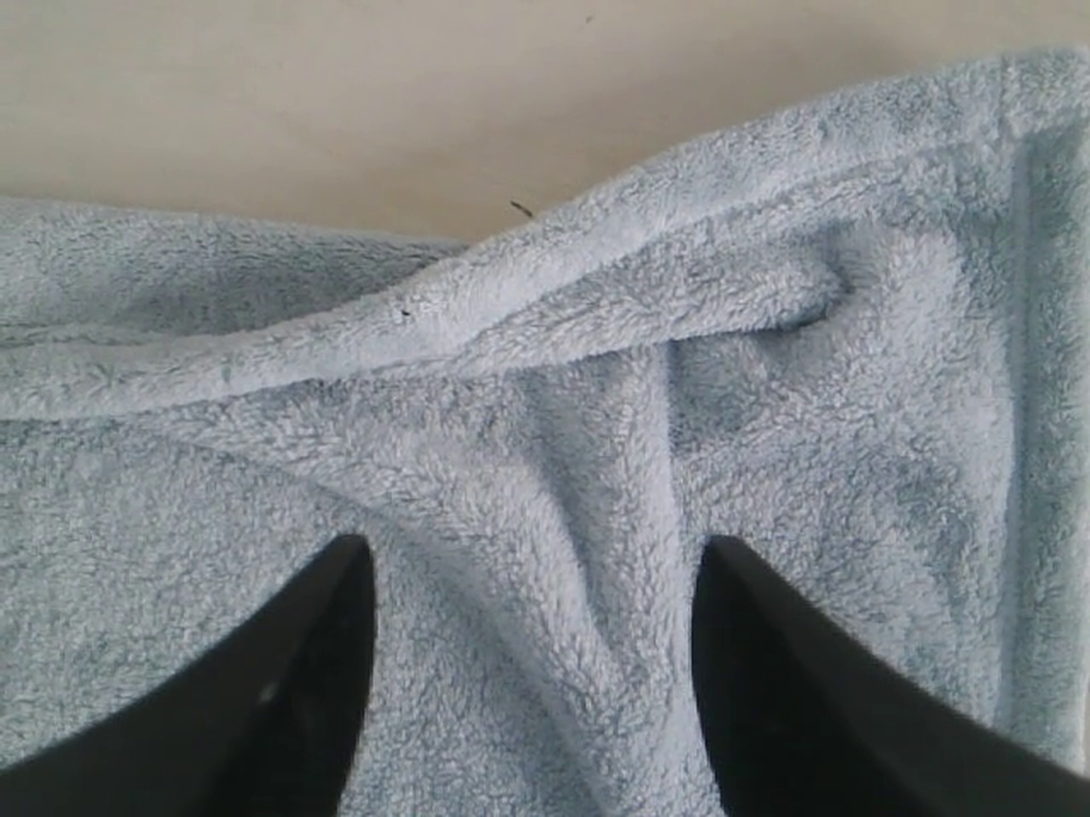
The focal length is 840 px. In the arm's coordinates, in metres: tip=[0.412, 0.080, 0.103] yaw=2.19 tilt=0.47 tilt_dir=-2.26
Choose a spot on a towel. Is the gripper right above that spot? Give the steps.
Towel: pixel (801, 339)
Going straight down, the gripper lands at: (582, 534)
Error right in the picture ~ 0.057 m
Error up in the picture ~ 0.052 m
Picture right, in the arm's axes = (cos(yaw), sin(yaw)) = (cos(2.19), sin(2.19)) = (-0.580, 0.814)
Picture up, in the arm's axes = (-sin(yaw), cos(yaw)) = (-0.814, -0.580)
Move = error right * picture right + error up * picture up = 0.057 * (-0.580, 0.814) + 0.052 * (-0.814, -0.580) = (-0.075, 0.016) m
Target = tip + move = (0.412, 0.080) + (-0.075, 0.016) = (0.337, 0.096) m
Distance to move = sqrt((-0.075)**2 + 0.016**2) = 0.077 m
Lined up (within 0.02 m)? 0.077 >= 0.02, so no
